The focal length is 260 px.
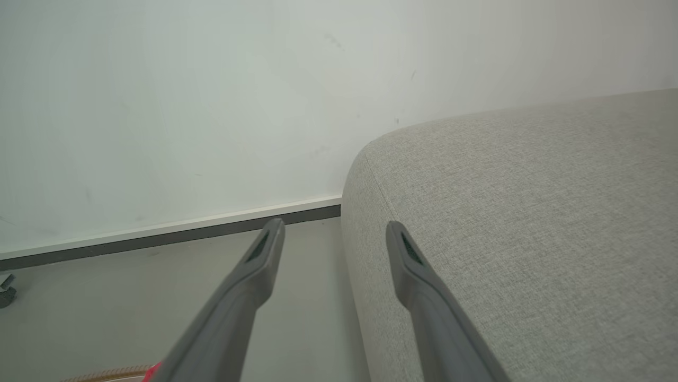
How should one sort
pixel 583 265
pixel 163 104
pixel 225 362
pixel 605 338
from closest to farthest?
pixel 225 362 → pixel 605 338 → pixel 583 265 → pixel 163 104

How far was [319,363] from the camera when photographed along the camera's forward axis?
453 millimetres

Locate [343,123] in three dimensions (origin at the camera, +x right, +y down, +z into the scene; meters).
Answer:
(0.013, -0.196, 0.574)

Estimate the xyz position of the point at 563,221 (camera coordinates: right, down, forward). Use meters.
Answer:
(0.157, 0.007, 0.174)

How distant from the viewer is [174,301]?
22.55 inches

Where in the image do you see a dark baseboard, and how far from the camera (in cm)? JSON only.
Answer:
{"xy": [159, 239], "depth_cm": 70.0}

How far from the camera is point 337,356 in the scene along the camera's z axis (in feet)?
1.505

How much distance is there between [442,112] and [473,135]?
1.121 ft

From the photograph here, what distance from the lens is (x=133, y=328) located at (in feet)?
1.730

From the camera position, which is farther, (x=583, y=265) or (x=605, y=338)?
(x=583, y=265)

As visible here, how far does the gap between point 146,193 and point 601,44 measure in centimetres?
108.5

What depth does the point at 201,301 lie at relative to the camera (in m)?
0.569

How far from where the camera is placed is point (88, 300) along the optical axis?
58.8 centimetres

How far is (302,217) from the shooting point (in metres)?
0.714

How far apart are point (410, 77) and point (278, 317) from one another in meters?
0.563

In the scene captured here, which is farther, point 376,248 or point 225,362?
point 376,248

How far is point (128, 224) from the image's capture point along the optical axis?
0.663m

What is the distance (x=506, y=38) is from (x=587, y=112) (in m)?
0.332
